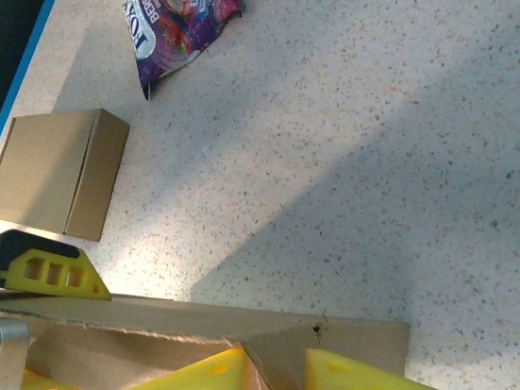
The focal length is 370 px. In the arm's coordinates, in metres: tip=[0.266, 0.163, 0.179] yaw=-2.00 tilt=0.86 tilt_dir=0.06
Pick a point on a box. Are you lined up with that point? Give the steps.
Box: at (59, 158)
Where the gripper would land if lowered straight down: (275, 367)
Offset right in the picture: about -0.344 m
Offset up in the picture: about 0.201 m
Picture right, in the arm's axes = (cos(yaw), sin(yaw)) = (cos(-2.00), sin(-2.00)) = (-0.416, -0.909)
Picture up, in the arm's axes = (-sin(yaw), cos(yaw)) = (0.909, -0.416)
Move = offset right * picture right + offset up * picture up = -0.344 * (-0.416, -0.909) + 0.201 * (0.909, -0.416) = (0.326, 0.229) m
New position = tip + move = (0.266, 0.163) + (0.326, 0.229) = (0.592, 0.392) m
Distance to move = sqrt(0.326^2 + 0.229^2) = 0.398 m
Lined up (within 0.02 m)? 0.398 >= 0.02, so no
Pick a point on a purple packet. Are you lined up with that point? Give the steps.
Purple packet: at (171, 30)
Where the gripper would land if lowered straight down: (275, 367)
Offset right in the picture: about -0.194 m
Offset up in the picture: about 0.313 m
Picture right, in the arm's axes = (cos(yaw), sin(yaw)) = (cos(-2.00), sin(-2.00)) = (-0.416, -0.909)
Picture up, in the arm's axes = (-sin(yaw), cos(yaw)) = (0.909, -0.416)
Move = offset right * picture right + offset up * picture up = -0.194 * (-0.416, -0.909) + 0.313 * (0.909, -0.416) = (0.365, 0.046) m
New position = tip + move = (0.266, 0.163) + (0.365, 0.046) = (0.631, 0.209) m
Distance to move = sqrt(0.365^2 + 0.046^2) = 0.368 m
Lined up (within 0.02 m)? 0.368 >= 0.02, so no
